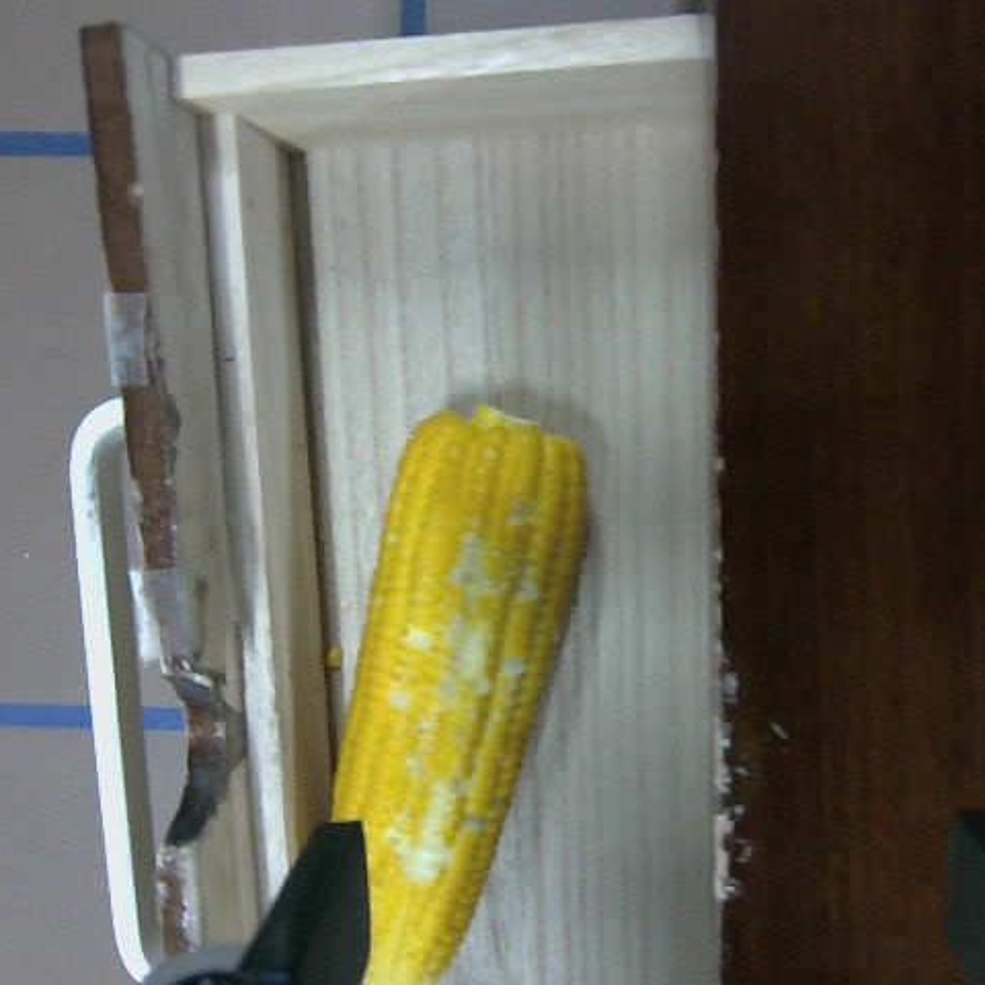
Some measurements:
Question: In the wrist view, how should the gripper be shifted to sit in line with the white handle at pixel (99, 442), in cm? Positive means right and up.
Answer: -13.8, 6.1

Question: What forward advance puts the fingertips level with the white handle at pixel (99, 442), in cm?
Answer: 9.5

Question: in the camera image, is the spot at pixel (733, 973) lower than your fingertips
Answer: yes

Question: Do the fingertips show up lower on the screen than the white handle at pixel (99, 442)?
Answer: yes

